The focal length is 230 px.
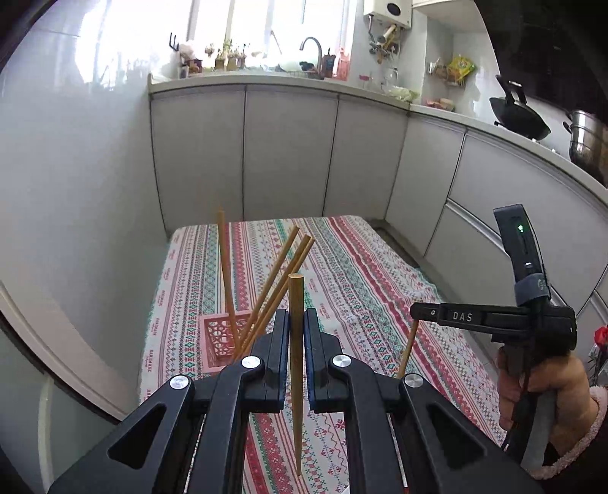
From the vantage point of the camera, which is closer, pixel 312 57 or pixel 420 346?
pixel 420 346

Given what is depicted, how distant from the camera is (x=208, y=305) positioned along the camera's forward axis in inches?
15.93

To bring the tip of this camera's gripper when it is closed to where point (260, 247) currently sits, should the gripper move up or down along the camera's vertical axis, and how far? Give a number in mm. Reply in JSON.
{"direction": "up", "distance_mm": 56}

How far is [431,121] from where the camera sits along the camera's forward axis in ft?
2.671

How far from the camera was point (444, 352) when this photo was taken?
13.85 inches

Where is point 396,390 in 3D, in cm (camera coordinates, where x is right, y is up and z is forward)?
(3.4, -4.6, 6.6)

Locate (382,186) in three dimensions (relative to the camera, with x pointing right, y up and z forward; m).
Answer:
(0.467, 0.386, 1.180)

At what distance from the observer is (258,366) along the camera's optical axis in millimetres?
73

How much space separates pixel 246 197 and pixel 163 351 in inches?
32.93

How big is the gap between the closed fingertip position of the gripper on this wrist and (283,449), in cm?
22.9

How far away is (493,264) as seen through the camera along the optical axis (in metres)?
0.634

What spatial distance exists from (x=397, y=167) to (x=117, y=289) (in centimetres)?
134.6

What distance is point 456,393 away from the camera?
280 mm

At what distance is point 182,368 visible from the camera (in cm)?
29.3

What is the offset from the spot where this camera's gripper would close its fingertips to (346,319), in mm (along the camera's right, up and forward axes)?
(89, -79, 275)

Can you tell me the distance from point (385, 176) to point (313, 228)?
738 mm

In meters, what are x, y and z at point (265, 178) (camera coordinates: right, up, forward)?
(-0.140, 0.349, 1.000)

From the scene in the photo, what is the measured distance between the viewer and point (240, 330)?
27.9 centimetres

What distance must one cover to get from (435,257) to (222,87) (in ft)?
3.861

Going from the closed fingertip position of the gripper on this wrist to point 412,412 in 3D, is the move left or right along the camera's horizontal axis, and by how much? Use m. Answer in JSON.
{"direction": "right", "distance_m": 0.035}

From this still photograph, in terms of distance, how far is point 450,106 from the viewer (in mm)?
1070

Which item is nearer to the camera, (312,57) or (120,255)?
(120,255)

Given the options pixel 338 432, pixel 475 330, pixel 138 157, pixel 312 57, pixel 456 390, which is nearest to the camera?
pixel 475 330

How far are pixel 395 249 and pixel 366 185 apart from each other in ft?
1.261

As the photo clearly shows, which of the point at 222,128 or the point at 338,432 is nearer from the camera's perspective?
the point at 338,432

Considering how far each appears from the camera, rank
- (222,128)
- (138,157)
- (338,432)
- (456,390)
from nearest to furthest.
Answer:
1. (338,432)
2. (456,390)
3. (138,157)
4. (222,128)

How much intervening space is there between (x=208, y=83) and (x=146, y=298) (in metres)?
0.849
